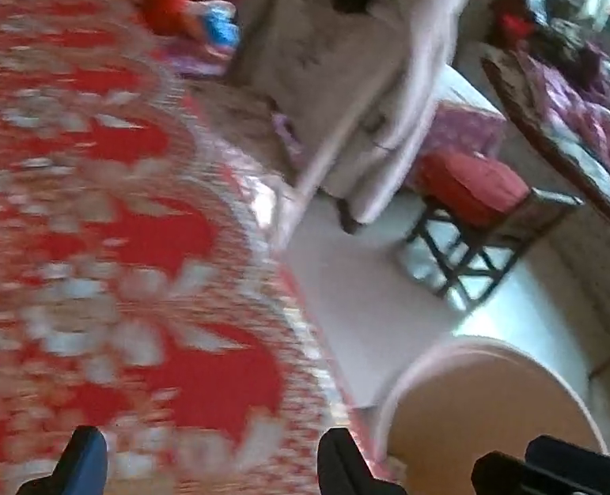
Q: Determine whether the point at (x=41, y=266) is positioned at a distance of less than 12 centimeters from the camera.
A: No.
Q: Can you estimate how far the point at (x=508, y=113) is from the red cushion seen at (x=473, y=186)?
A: About 116 centimeters, straight-line.
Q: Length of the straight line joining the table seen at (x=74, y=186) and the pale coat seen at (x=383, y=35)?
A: I'd say 53 centimeters.
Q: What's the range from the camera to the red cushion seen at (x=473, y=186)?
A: It's about 139 centimeters away.
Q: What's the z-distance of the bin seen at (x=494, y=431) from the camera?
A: It's about 45 centimeters away.
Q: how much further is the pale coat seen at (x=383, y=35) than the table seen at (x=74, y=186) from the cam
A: It's 37 centimeters farther away.
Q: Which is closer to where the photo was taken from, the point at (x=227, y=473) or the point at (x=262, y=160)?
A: Looks like the point at (x=227, y=473).
